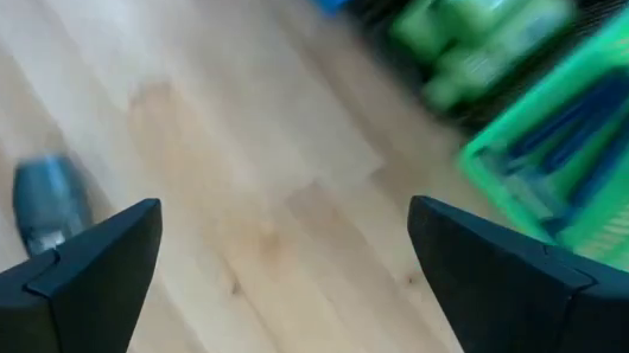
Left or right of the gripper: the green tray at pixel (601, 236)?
right
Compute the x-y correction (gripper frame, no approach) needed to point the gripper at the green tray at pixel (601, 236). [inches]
right: 8.0 inches; down: 2.9 inches
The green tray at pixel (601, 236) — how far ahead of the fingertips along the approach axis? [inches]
about 4.3 inches
